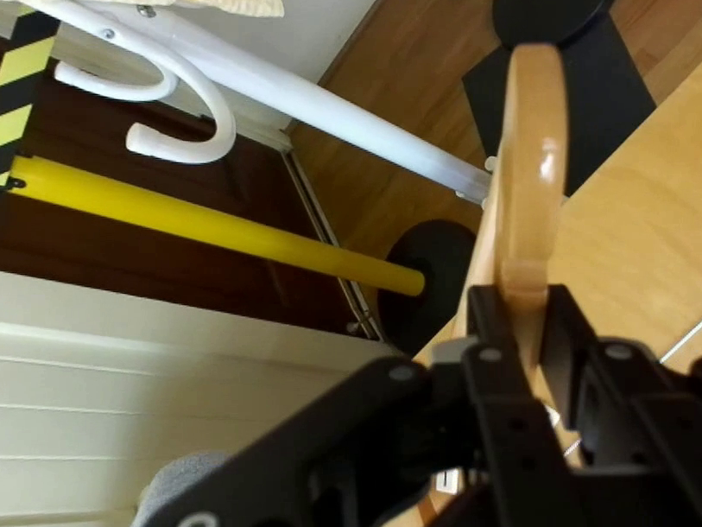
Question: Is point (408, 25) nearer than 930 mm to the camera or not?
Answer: no

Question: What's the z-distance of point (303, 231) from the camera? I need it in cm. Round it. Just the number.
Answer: 188

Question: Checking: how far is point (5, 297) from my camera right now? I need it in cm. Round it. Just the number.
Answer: 106

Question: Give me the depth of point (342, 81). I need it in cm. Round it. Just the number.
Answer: 212

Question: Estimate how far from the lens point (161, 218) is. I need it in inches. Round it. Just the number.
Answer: 44

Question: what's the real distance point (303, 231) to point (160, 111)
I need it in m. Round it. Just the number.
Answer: 0.57

